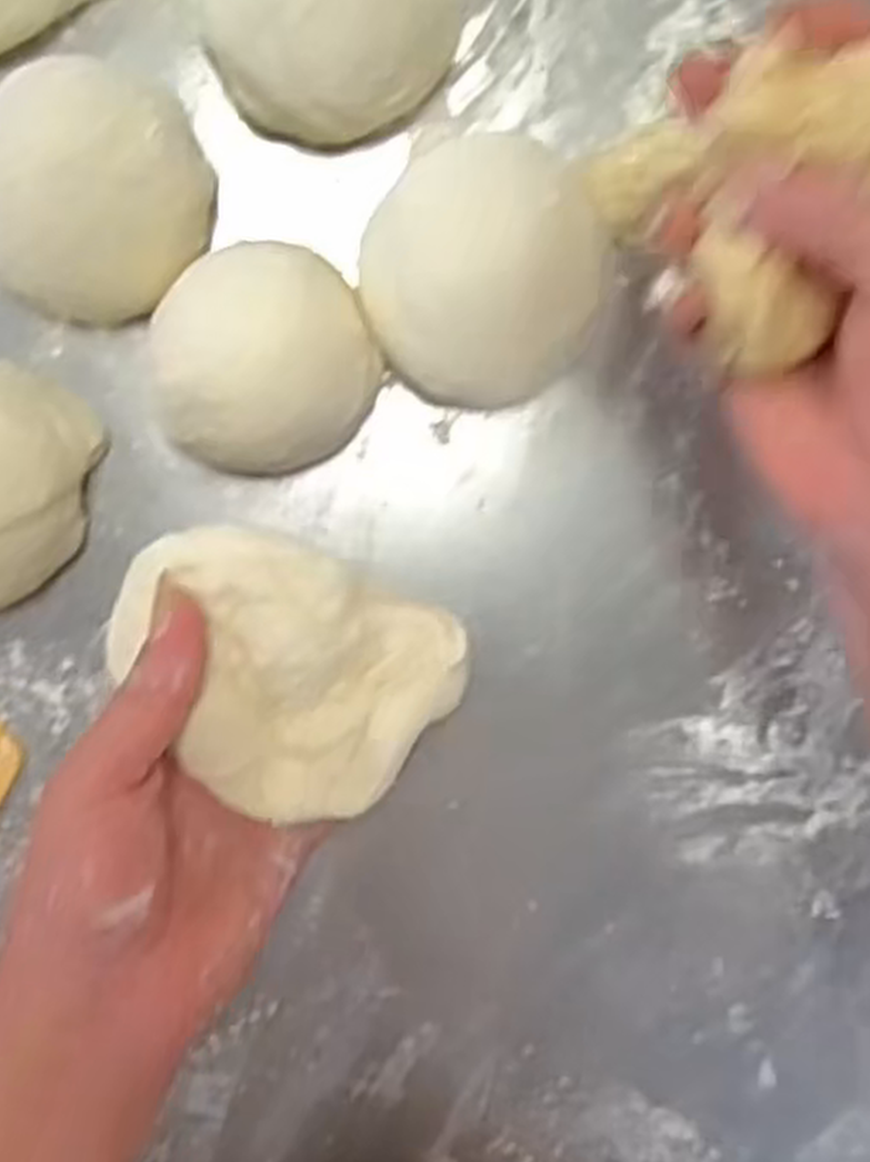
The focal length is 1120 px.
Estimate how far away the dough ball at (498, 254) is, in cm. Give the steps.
Endpoints: (482, 131), (482, 411)
Real size ≈ 9.8 cm
Apparent size = 411 - 131 = 280 px
Distance = focal length * real size / apparent size = 1120 * 9.8 / 280 = 39.2 cm
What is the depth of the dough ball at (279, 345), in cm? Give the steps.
Endpoints: (147, 358), (383, 359)
Real size ≈ 8.3 cm
Apparent size = sqrt((383 - 147)^2 + (359 - 358)^2) = 236 px
Distance = focal length * real size / apparent size = 1120 * 8.3 / 236 = 39.4 cm
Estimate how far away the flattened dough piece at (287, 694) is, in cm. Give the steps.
Endpoints: (134, 558), (451, 713)
Real size ≈ 11.1 cm
Apparent size = sqrt((451 - 134)^2 + (713 - 558)^2) = 353 px
Distance = focal length * real size / apparent size = 1120 * 11.1 / 353 = 35.2 cm
